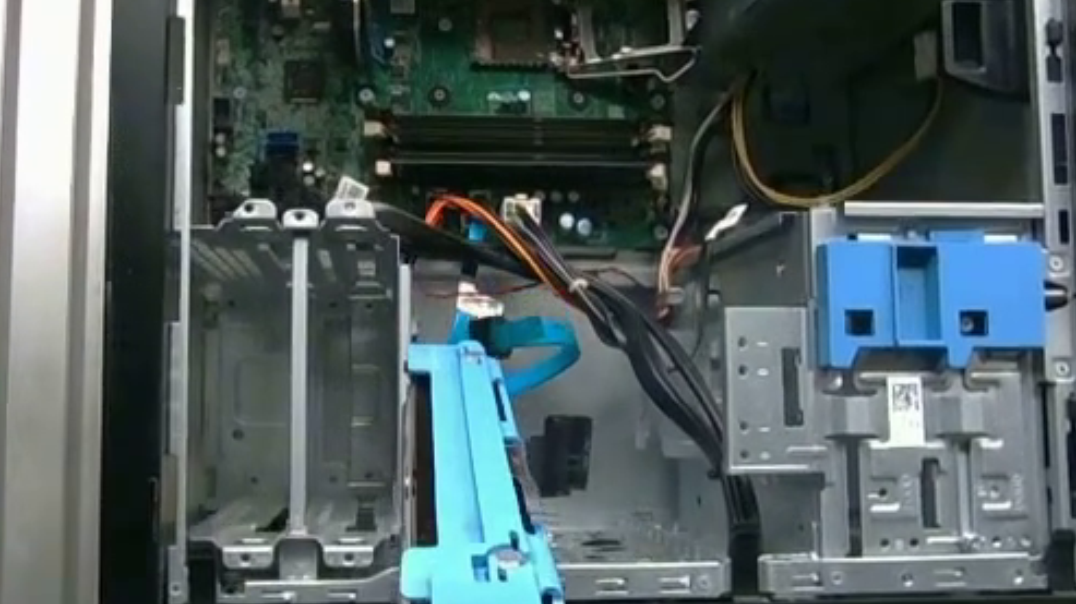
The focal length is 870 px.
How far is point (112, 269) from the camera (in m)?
0.29
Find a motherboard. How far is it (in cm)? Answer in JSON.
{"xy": [452, 16], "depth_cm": 46.3}
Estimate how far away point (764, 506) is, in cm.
32.8
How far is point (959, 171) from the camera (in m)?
0.38
